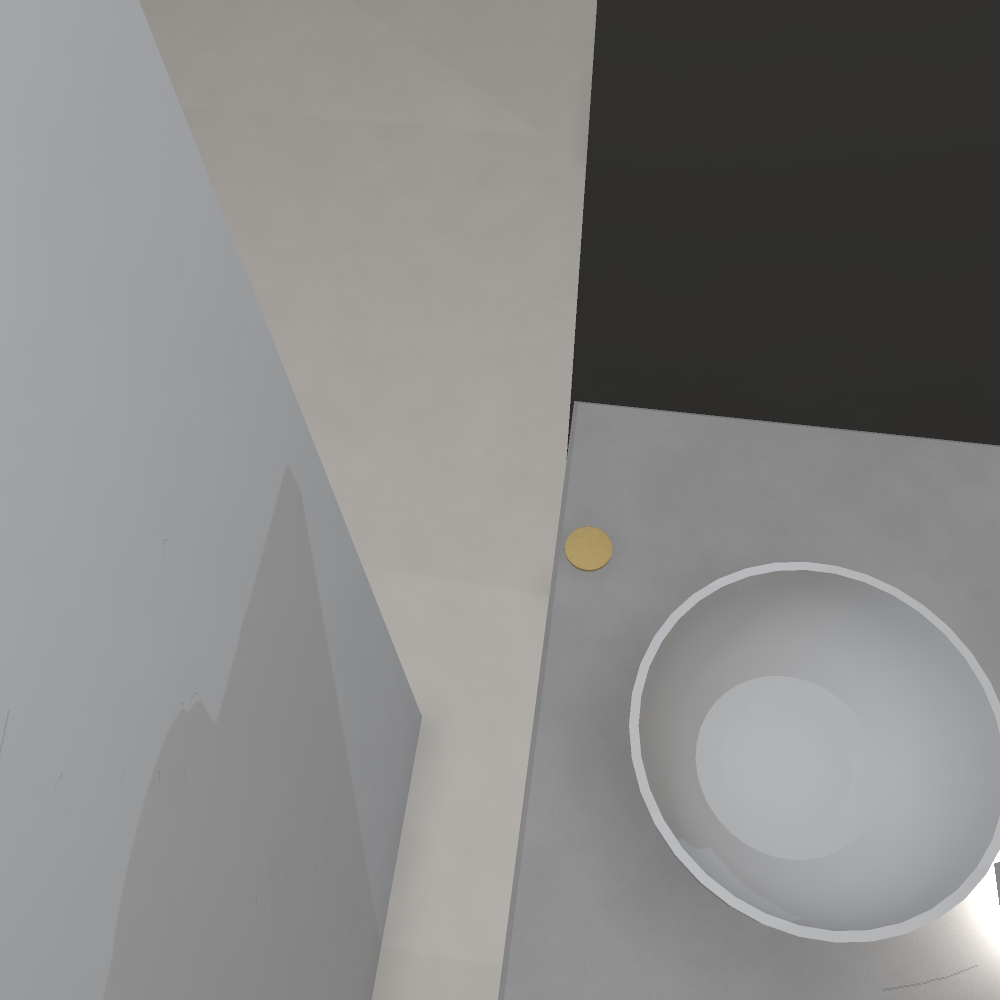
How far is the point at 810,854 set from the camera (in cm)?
32.9

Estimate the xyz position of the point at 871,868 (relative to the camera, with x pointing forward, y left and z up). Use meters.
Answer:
(0.319, -0.121, -0.120)

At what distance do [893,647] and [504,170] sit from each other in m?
1.14

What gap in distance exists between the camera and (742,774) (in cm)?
34.2

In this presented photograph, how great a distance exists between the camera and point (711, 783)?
0.34 m

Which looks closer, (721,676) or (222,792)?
(721,676)

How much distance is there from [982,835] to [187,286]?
1.015 feet

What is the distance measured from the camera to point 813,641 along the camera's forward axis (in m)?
0.35

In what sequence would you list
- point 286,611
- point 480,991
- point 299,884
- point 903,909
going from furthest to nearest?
point 480,991
point 299,884
point 286,611
point 903,909

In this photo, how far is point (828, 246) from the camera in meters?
0.54

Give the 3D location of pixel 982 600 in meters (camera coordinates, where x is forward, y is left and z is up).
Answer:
(0.373, -0.183, -0.038)

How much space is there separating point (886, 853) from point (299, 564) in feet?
1.01

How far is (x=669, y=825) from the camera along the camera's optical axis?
31.1 centimetres

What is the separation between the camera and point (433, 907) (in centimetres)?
93.4

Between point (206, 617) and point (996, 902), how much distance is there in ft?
0.99

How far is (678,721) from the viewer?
0.34 m

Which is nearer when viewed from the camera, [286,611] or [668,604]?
[668,604]
